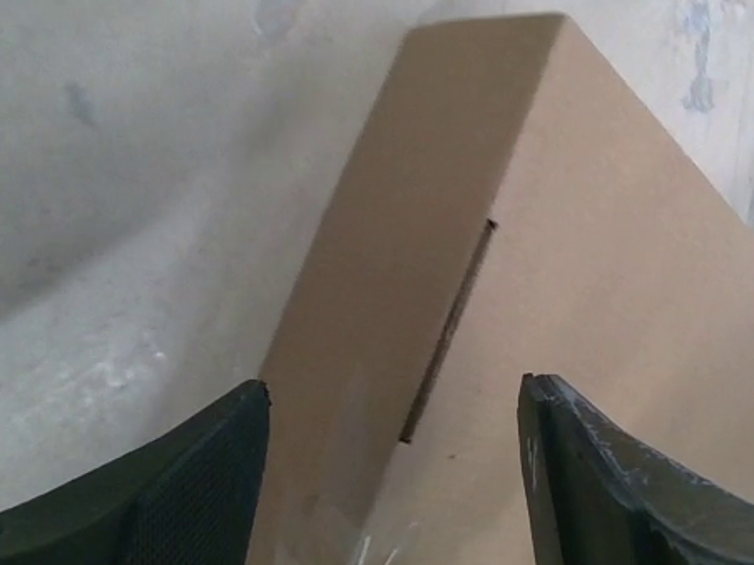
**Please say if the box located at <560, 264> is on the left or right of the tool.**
right

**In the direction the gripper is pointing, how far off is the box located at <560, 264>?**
5.5cm

